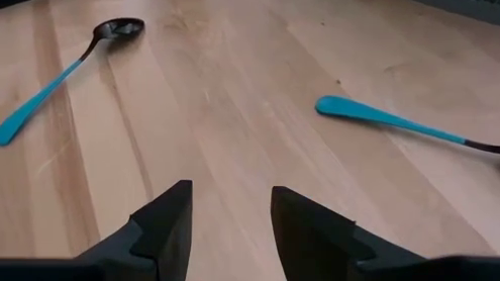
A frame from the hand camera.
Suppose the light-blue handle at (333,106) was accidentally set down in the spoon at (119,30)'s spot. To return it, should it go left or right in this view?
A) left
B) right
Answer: B
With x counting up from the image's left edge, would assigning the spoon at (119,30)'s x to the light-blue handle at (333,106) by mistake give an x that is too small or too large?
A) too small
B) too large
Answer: A
